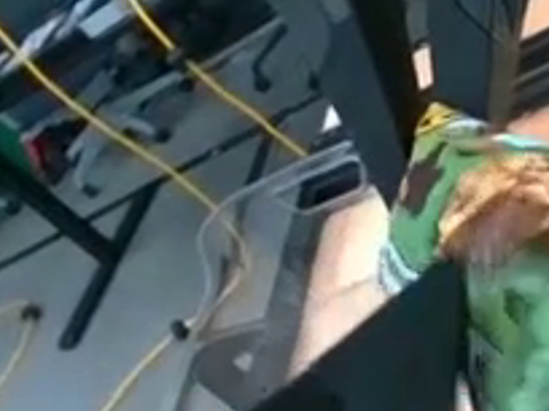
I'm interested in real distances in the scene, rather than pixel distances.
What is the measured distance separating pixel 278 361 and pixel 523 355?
56.2 cm

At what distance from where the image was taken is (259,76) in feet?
12.35

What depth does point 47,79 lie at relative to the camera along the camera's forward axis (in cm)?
248.9

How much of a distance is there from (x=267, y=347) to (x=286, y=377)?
1.06 inches

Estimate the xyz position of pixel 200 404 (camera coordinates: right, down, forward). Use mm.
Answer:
(-51, 147, 679)

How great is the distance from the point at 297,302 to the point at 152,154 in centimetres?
332.1

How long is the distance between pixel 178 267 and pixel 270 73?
3.337 feet

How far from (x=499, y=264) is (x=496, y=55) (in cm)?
7.2

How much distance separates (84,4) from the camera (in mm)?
2479

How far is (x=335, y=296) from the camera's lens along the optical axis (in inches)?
25.92

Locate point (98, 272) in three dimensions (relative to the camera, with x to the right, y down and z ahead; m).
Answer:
(-0.641, 0.249, 3.507)

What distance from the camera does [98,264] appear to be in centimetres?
354.5

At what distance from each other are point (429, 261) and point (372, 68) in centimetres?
6.1

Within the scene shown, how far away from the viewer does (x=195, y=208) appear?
11.092 ft

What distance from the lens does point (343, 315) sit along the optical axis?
0.64 m

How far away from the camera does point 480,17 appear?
0.16 meters

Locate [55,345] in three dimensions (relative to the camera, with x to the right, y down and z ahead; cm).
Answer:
(-75.9, 49.6, 336.2)

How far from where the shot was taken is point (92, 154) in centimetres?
425.1
